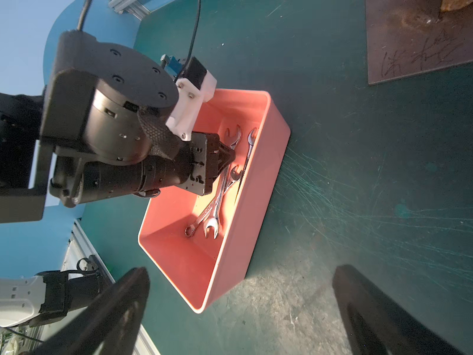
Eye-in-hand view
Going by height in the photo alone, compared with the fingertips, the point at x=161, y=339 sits lower.
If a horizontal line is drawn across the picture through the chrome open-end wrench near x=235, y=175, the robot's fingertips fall below it.
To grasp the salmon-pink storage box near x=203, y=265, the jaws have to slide left.
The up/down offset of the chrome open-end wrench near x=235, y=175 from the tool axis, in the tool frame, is 5.8 cm down.
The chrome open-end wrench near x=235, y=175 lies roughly 22.6 cm from the fingertips.
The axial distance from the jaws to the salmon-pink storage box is 14.1 cm.
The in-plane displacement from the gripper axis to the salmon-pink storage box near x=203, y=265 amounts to 4.7 cm to the left and 15.7 cm down.
